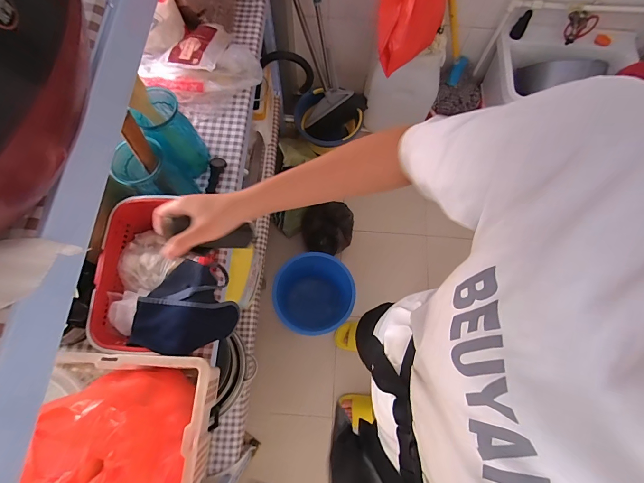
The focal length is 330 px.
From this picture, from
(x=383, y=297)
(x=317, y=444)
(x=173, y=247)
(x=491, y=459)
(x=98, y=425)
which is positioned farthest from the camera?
(x=383, y=297)

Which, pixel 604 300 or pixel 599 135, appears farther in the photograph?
pixel 599 135

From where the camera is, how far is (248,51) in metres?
0.889

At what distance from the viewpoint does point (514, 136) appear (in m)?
0.271

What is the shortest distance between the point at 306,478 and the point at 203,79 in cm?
138.0

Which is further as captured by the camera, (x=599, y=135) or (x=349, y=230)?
(x=349, y=230)

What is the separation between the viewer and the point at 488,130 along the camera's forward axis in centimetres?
29.8

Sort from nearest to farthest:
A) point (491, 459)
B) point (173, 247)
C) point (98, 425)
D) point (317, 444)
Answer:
point (491, 459), point (173, 247), point (98, 425), point (317, 444)

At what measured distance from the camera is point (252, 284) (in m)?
1.047

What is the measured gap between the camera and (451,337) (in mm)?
285

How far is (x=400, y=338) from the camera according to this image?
48.5 centimetres

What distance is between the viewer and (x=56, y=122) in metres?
0.301

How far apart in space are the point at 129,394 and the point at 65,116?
0.372 m

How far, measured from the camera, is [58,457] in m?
0.417

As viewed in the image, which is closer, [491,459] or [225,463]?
[491,459]

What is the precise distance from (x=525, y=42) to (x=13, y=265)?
1723 millimetres

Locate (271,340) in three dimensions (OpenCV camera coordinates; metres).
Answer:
(-0.220, 0.434, 1.438)

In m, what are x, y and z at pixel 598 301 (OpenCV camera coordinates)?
(0.160, 0.035, 0.191)

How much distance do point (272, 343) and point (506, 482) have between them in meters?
1.291

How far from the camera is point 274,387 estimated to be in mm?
1359

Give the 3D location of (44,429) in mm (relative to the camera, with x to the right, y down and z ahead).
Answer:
(-346, 234, 410)

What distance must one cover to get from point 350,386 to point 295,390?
22.9cm

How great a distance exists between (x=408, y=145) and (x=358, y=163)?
69 mm
